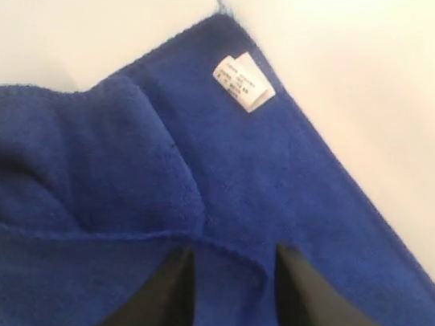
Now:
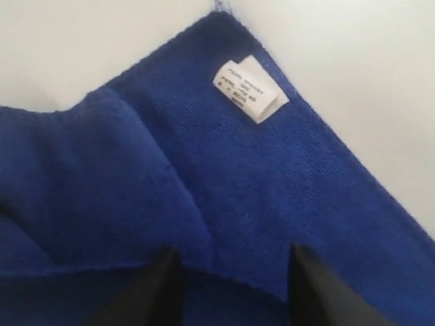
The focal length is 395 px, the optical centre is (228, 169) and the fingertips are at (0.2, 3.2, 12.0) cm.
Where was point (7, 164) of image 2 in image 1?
[37, 135]
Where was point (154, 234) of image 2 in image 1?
[159, 198]
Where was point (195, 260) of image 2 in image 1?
[191, 224]
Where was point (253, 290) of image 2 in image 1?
[241, 257]
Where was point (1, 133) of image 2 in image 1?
[31, 109]
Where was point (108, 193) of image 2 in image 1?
[121, 163]
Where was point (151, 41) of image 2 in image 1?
[160, 34]
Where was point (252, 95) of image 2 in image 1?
[246, 87]
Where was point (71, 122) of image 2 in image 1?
[89, 102]
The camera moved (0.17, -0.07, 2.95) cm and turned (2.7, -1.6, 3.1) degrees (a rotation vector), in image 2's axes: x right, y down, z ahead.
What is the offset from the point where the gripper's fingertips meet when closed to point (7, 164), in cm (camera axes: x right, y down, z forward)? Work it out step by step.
Same point in image 1: (37, 135)
Lens distortion: small
With the camera's turn undone = (37, 135) rotated by (-2.7, 1.6, -3.1) degrees = (50, 164)
Parallax in x = 50 − 7 = 43 px
Pixels from centre = 50 − 228 = -178 px
Depth = (focal length × move right − pixels from centre × move ahead) ÷ parallax = (395 × 0.17 − (-178) × 2.95) ÷ 43 = (67.15 − (-525.1)) ÷ 43 = 592.25 ÷ 43 = 13.8 cm
Right of the camera = (x − centre x) × depth ÷ focal length = (7 − 228) × 13.8 ÷ 395 = -7.7 cm
Down from the camera = (y − centre y) × depth ÷ focal length = (164 − 169) × 13.8 ÷ 395 = -0.2 cm
From the fingertips = (right, down, depth) − fingertips = (-7.7, -0.2, 13.8) − (0.2, 3.2, 12.0) = (-7.9, -3.4, 1.8) cm
Would the fingertips close on that exact spot? no
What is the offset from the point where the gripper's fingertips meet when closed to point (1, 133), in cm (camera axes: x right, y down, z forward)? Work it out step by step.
Same point in image 1: (31, 109)
Lens distortion: small
With the camera's turn undone = (31, 109) rotated by (-2.7, 1.6, -3.1) degrees = (43, 139)
Parallax in x = 43 − 1 = 42 px
Pixels from centre = 43 − 228 = -185 px
Depth = (focal length × move right − pixels from centre × move ahead) ÷ parallax = (395 × 0.17 − (-185) × 2.95) ÷ 42 = (67.15 − (-545.75)) ÷ 42 = 612.9 ÷ 42 = 14.6 cm
Right of the camera = (x − centre x) × depth ÷ focal length = (1 − 228) × 14.6 ÷ 395 = -8.4 cm
Down from the camera = (y − centre y) × depth ÷ focal length = (133 − 169) × 14.6 ÷ 395 = -1.3 cm
From the fingertips = (right, down, depth) − fingertips = (-8.4, -1.3, 14.6) − (0.2, 3.2, 12.0) = (-8.6, -4.5, 2.6) cm
Would the fingertips close on that exact spot? no
